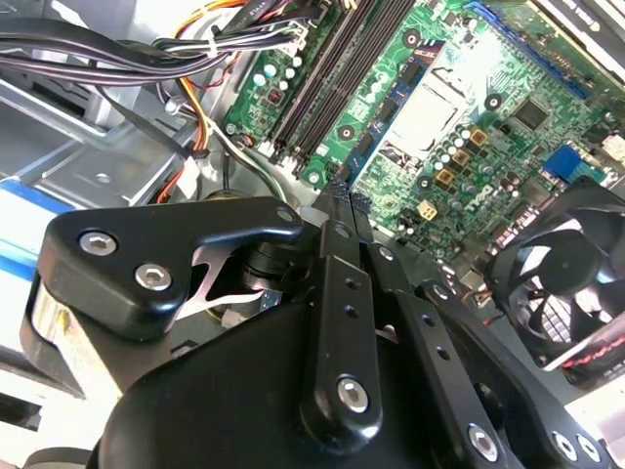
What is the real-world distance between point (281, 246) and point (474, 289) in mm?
257

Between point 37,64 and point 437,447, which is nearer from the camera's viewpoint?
point 437,447

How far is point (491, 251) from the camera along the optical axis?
0.330 metres

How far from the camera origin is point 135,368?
6.6cm

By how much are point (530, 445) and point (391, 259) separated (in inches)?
2.42

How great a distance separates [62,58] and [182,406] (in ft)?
0.648

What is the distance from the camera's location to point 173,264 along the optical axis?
0.256 ft

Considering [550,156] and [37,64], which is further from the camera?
[550,156]

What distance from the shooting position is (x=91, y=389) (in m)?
0.069

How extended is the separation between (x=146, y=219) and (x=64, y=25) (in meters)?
0.129

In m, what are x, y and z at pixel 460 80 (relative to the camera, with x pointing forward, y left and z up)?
(0.263, -0.102, 0.104)

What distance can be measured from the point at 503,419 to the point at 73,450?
0.429 meters

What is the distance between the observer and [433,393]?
2.82 inches

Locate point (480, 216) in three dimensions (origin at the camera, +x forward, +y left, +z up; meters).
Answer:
(0.320, -0.141, 0.013)

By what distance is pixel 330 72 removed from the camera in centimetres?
25.8

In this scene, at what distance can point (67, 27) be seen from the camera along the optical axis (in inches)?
6.30

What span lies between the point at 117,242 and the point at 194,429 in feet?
0.133

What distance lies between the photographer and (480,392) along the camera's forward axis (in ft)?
0.313

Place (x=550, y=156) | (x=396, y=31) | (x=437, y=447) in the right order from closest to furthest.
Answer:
1. (x=437, y=447)
2. (x=396, y=31)
3. (x=550, y=156)

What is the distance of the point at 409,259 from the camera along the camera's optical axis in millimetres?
347

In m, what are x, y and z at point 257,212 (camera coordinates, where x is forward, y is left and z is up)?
(0.109, 0.015, 0.006)

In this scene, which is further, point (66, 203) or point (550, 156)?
point (550, 156)

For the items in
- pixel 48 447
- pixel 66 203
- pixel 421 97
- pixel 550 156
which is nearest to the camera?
pixel 66 203
